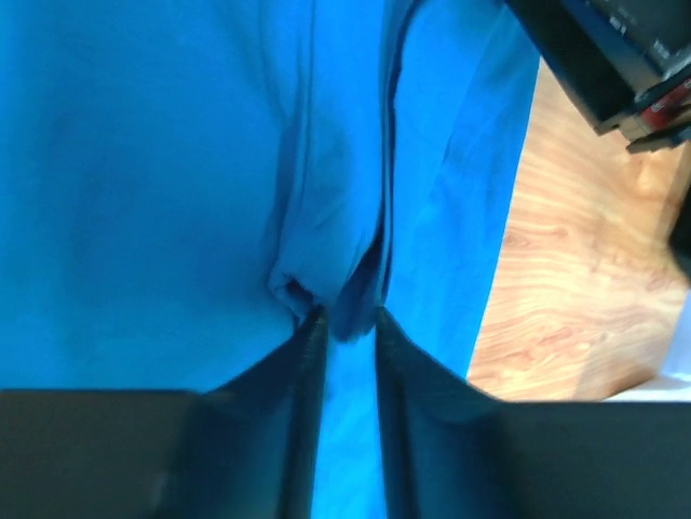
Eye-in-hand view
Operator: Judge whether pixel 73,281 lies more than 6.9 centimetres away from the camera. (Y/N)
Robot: Y
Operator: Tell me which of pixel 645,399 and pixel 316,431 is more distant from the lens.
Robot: pixel 645,399
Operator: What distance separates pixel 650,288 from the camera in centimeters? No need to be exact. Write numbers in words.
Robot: forty-five centimetres
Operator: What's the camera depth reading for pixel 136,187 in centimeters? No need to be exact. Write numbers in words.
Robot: eleven centimetres
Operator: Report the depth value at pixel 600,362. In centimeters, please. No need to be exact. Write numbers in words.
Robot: forty-one centimetres
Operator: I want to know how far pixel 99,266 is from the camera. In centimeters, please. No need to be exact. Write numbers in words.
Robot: eleven centimetres
